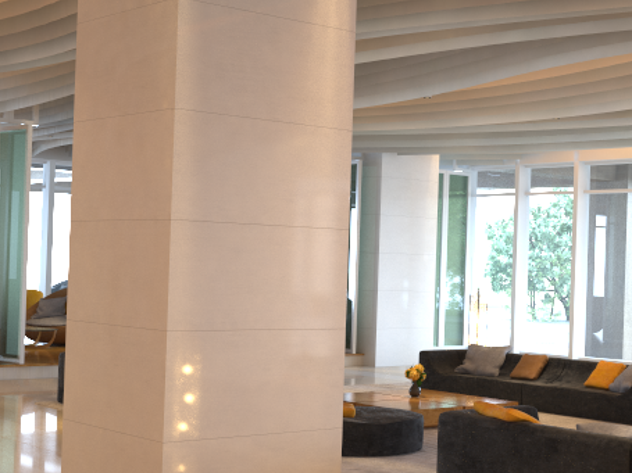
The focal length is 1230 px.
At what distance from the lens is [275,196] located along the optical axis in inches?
295

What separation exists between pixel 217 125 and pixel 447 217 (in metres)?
14.8

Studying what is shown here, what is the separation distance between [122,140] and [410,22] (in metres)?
2.87

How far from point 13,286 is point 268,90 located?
419 inches

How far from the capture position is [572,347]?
1993 cm

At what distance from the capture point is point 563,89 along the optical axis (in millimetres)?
13936

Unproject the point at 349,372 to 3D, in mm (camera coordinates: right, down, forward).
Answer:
(517, 2099, 19097)

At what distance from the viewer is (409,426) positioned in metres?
10.7

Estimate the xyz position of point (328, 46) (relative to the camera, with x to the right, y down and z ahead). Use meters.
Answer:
(0.08, -1.18, 7.73)

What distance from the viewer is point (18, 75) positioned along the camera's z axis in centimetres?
1539

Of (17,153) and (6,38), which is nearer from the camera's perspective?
(6,38)

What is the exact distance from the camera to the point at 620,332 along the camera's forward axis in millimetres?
19399

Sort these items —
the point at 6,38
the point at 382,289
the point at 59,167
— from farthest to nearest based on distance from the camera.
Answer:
1. the point at 59,167
2. the point at 382,289
3. the point at 6,38

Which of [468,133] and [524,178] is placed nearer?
[468,133]

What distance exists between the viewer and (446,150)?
19.5 m

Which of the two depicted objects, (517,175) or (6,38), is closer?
(6,38)

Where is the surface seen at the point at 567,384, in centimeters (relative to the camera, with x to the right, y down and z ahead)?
(295, 176, 1430)

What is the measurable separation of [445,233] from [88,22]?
1426 centimetres

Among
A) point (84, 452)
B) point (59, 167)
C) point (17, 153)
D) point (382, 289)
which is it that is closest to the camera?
point (84, 452)

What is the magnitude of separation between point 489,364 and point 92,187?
28.0 ft

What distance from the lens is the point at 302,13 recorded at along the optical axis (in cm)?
761

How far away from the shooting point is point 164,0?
725 centimetres

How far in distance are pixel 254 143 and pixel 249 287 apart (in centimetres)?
85
